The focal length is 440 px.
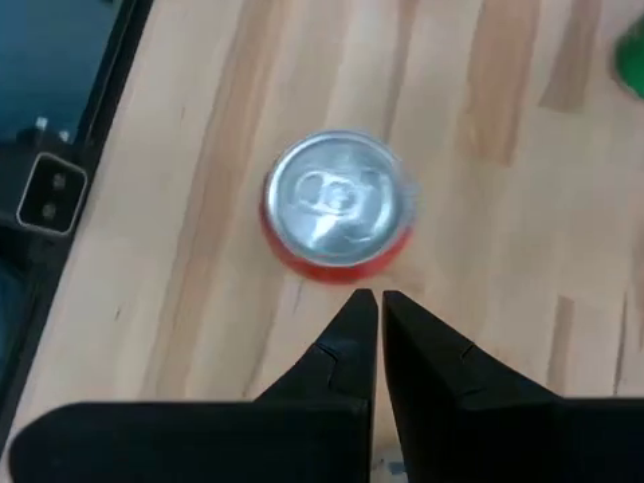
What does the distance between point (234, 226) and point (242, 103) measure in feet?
0.281

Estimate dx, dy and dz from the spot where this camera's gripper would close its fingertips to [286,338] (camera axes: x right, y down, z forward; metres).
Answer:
(-0.039, 0.044, 0.170)

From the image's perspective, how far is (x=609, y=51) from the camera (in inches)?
11.86

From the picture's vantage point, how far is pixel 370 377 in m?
0.065

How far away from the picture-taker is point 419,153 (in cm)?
29.4

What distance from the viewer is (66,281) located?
0.943 feet

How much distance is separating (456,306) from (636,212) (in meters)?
0.142

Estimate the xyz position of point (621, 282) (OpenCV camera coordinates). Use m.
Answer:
(0.200, 0.027, 0.278)

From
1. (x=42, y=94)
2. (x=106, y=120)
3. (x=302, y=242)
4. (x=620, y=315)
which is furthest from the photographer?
(x=42, y=94)

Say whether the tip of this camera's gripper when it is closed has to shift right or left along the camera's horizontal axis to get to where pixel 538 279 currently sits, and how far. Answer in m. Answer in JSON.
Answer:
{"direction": "right", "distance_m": 0.126}

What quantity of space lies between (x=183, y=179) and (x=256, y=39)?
11.2 centimetres

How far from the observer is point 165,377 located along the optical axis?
27.8cm

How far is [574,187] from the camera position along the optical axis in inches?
11.32

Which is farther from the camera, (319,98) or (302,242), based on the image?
(319,98)

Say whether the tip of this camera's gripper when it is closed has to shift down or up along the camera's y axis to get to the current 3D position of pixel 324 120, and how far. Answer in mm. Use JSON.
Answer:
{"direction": "up", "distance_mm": 101}

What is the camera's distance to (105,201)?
0.294 metres

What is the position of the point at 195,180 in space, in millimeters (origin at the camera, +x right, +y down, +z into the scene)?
(-84, -41, 295)

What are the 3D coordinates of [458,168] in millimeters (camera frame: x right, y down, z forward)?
(93, -50, 292)

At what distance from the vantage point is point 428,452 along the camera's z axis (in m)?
0.069

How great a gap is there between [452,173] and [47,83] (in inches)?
12.22

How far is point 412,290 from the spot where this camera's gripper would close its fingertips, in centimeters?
17.8

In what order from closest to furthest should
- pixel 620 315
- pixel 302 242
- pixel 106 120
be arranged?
pixel 302 242 < pixel 620 315 < pixel 106 120

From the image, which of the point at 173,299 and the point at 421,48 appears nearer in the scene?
the point at 173,299

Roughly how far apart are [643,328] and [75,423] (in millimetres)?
334

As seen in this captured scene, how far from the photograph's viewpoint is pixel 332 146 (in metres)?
0.170

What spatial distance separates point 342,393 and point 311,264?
10.7 centimetres

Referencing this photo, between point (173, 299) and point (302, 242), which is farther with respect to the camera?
point (173, 299)
